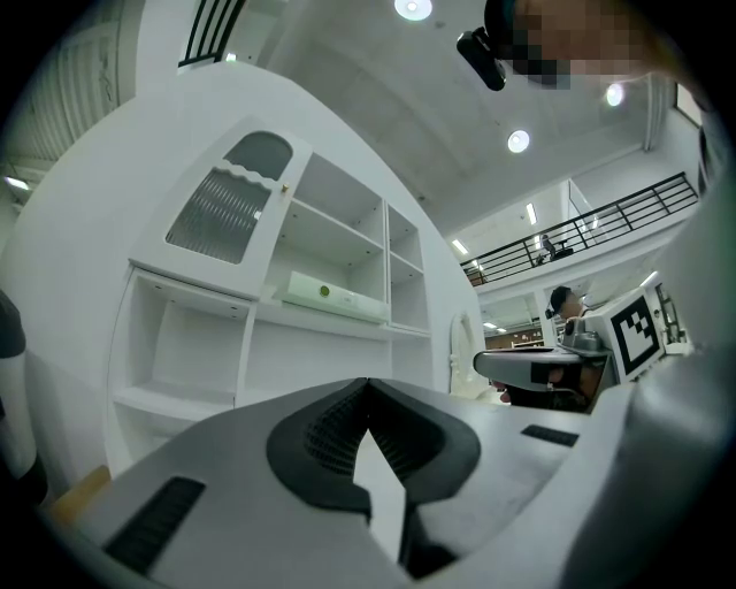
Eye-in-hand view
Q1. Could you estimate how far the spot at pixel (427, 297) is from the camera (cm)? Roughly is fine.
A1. 82 centimeters.

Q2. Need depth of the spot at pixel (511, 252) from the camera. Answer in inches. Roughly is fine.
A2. 140 inches.

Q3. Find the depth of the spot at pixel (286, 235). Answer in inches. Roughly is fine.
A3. 24 inches.

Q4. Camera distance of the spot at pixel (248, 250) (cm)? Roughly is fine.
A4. 34 centimeters.

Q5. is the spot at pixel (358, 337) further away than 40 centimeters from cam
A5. Yep.

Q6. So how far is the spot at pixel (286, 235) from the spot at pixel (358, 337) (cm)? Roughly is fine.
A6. 53 centimeters.

